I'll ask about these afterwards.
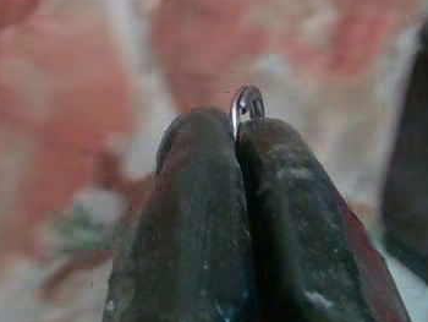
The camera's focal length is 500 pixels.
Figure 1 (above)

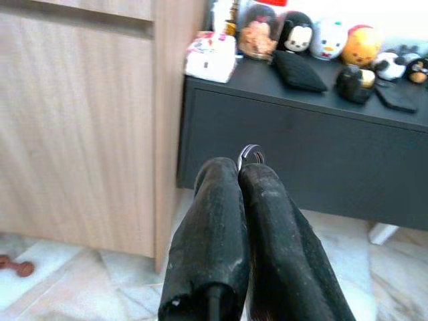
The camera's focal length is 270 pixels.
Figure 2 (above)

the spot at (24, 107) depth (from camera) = 0.438 m.
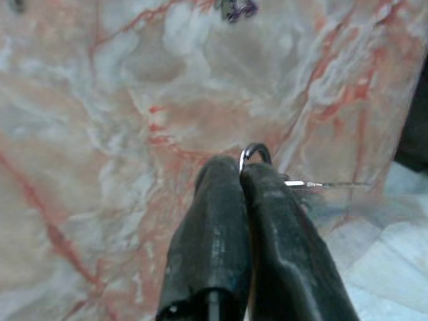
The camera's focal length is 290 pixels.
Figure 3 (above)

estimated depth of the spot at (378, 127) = 0.585 m.
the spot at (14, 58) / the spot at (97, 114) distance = 0.083 m.
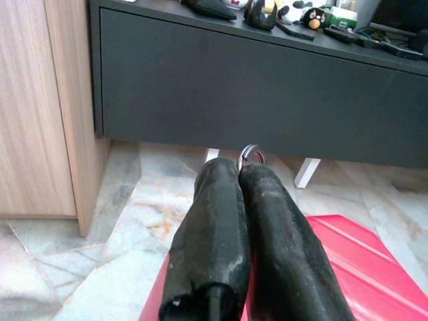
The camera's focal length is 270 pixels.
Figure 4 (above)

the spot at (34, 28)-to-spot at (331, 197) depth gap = 0.674 m.
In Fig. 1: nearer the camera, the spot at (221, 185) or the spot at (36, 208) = The spot at (221, 185).
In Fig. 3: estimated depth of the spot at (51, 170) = 0.301 m.
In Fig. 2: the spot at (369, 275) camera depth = 0.889 m.
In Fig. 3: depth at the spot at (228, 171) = 0.080 m.
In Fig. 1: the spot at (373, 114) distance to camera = 0.235 m.
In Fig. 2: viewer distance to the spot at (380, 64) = 0.758 m.
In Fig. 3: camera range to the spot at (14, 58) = 0.243 m.
